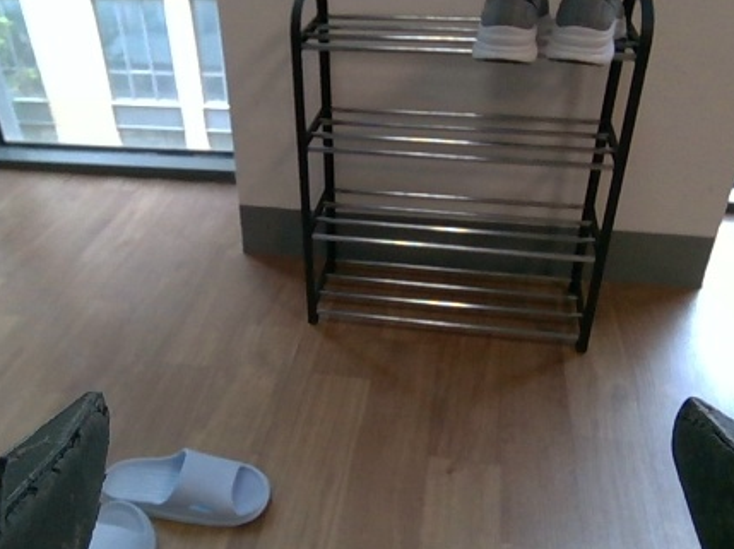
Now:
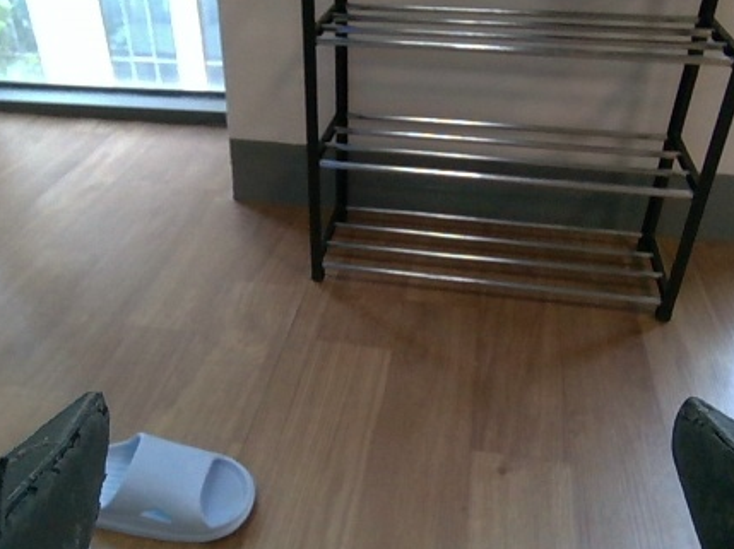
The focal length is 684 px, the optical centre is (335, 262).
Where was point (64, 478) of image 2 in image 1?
on the gripper
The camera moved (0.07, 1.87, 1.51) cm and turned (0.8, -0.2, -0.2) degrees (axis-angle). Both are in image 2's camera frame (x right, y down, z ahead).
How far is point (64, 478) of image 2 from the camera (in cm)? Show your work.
Same point in image 1: it moves with the camera, so can't triangulate
Estimated depth ≈ 8.2 cm
